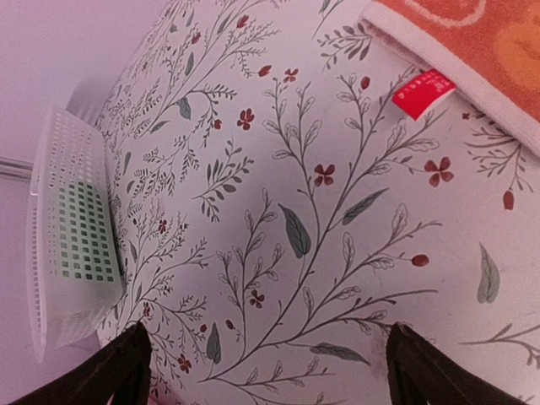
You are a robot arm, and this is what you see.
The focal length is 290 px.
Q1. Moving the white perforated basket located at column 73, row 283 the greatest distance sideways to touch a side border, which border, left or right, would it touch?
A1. right

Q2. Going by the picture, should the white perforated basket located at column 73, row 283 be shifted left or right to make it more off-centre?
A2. left

